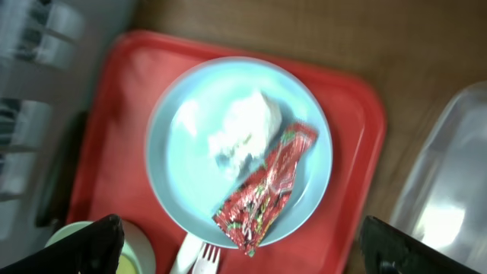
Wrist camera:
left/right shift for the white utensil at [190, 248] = 0.055 meters to the left
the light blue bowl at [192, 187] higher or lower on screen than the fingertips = higher
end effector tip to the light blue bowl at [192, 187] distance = 0.182 meters
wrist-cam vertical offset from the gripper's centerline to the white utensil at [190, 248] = 0.147 meters down
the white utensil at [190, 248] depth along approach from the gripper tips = 0.118 meters
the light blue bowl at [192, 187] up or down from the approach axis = down
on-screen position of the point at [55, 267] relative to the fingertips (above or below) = below
